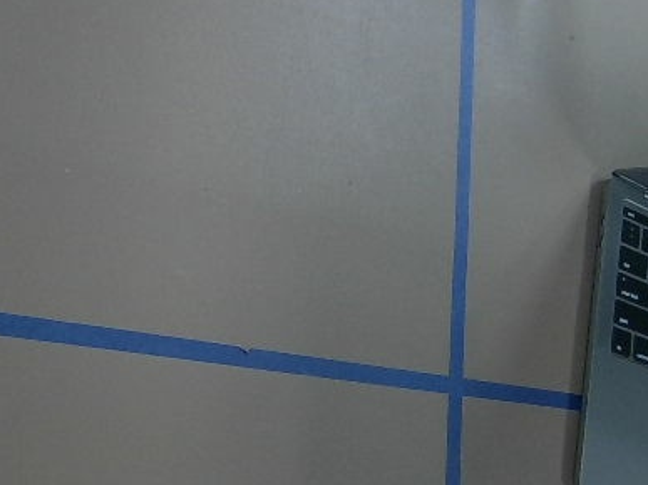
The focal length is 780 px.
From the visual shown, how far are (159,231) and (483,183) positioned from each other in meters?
0.211

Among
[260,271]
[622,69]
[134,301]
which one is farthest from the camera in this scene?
[622,69]

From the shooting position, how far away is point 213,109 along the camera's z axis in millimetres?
399

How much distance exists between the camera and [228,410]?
37.6 centimetres

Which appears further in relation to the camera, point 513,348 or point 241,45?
point 513,348

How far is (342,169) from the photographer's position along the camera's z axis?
43.4cm

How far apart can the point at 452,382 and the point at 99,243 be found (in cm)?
21.5

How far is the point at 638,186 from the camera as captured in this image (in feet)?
1.793

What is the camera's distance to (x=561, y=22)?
546 millimetres

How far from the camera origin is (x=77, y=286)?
13.69 inches

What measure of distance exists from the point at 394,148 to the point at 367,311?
0.098 meters

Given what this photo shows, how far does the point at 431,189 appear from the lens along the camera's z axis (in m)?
0.464

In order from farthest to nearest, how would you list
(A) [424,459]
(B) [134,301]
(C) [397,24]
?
(C) [397,24]
(A) [424,459]
(B) [134,301]

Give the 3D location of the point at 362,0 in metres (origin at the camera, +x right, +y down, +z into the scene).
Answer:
(0.022, -0.142, 0.461)

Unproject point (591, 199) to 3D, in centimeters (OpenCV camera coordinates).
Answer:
(17.6, -2.8, 53.2)

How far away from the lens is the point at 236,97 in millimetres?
407

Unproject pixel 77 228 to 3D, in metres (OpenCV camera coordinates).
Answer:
(-0.114, -0.007, 0.352)

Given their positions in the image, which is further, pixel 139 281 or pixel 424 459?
pixel 424 459

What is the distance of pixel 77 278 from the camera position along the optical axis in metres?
0.348

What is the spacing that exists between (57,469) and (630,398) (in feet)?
1.170

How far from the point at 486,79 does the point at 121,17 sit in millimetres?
235

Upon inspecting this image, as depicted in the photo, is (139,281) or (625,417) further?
(625,417)

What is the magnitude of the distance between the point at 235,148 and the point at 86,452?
0.168m
